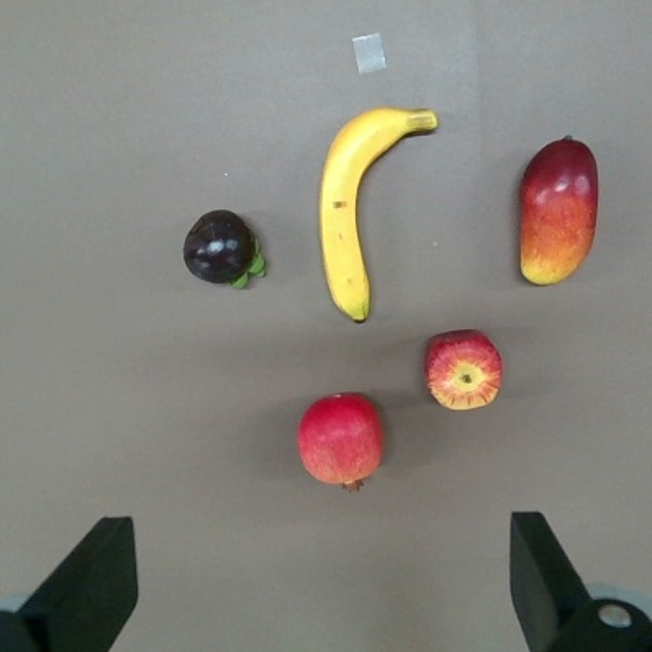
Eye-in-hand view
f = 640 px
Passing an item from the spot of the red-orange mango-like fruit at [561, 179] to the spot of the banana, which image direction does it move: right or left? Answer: left
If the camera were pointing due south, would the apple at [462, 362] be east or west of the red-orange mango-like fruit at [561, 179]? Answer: east
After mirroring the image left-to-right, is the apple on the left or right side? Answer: left
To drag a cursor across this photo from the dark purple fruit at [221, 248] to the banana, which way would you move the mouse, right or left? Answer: right
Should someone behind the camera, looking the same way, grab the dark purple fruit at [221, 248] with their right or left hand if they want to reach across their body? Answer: right
